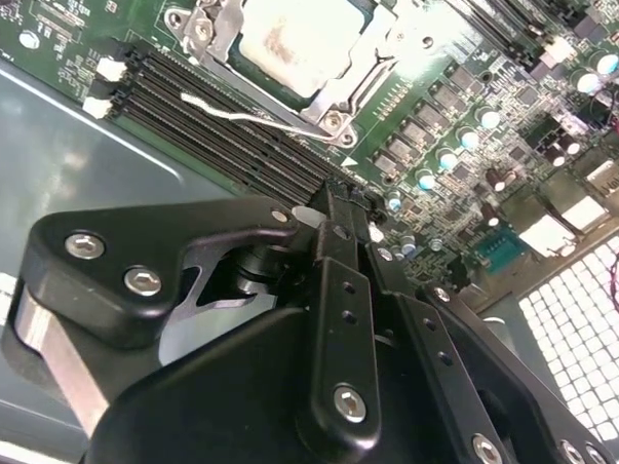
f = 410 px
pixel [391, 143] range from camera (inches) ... 7.7
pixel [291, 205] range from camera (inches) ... 8.9
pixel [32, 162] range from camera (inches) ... 8.1
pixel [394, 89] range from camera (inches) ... 7.3
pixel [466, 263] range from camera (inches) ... 9.5
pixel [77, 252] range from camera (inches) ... 2.7
